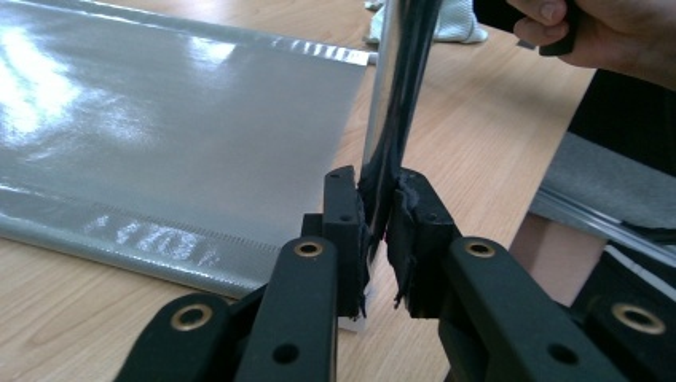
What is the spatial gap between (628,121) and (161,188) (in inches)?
50.50

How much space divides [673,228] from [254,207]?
157.7cm

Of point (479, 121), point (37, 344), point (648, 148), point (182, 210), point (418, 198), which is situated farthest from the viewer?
point (648, 148)

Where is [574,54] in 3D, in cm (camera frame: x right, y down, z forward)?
(18.0, -10.4, 26.1)

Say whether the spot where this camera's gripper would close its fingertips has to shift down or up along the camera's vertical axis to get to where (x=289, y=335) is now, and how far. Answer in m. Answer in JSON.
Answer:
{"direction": "down", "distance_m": 0.020}

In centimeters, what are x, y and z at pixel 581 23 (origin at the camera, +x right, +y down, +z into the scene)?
(17.5, -12.1, 24.7)

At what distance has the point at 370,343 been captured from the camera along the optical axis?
0.463 ft

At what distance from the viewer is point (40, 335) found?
13.0 centimetres

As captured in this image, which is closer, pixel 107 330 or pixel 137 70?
pixel 107 330

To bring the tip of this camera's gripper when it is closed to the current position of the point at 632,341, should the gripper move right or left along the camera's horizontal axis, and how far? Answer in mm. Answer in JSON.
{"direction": "right", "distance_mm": 36}

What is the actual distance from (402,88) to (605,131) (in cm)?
130.5

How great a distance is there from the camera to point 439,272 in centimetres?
8.1

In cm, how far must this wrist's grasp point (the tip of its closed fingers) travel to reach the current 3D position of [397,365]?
7.3

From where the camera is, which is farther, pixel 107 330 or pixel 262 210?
pixel 262 210

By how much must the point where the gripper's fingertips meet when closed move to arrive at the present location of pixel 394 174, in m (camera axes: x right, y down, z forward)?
(0.005, -0.006, -0.019)

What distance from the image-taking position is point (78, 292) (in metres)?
0.143

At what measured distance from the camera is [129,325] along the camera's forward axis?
136 millimetres

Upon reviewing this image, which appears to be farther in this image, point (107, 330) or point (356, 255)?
point (107, 330)

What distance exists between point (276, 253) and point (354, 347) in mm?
57

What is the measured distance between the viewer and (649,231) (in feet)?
3.873

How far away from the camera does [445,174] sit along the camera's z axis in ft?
0.736

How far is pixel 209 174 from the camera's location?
20.2cm

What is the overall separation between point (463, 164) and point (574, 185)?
1348 millimetres

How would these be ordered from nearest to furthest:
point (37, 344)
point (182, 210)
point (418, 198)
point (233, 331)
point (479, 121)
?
point (233, 331) < point (418, 198) < point (37, 344) < point (182, 210) < point (479, 121)

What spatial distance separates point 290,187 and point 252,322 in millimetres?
136

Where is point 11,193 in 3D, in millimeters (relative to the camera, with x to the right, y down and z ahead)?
(-167, 1, 176)

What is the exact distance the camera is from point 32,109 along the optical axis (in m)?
0.228
